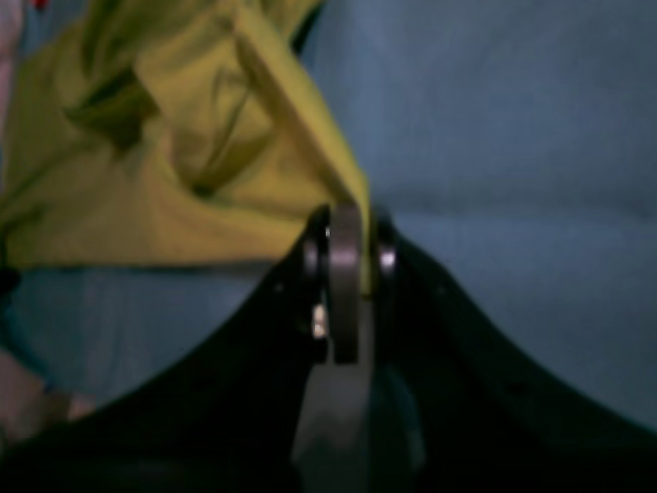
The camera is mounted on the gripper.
- please estimate depth for the teal table at x=572, y=171
A: 47cm
B: 5cm
C: 22cm
D: 10cm
- D
- For the log: distance between the spot at x=488, y=163 and the spot at x=103, y=339?
A: 32cm
B: 7cm
C: 19cm
D: 11cm
- A
- Which is nearest the camera out of the spot at x=649, y=379 and the spot at x=488, y=163?
A: the spot at x=649, y=379
B: the spot at x=488, y=163
- A
- Find the distance between the spot at x=103, y=339 and the camera.
A: 31cm
B: 21cm
C: 46cm
D: 14cm
- A
- need distance the spot at x=502, y=206 to the teal table at x=572, y=171
A: 2cm
B: 1cm
- A
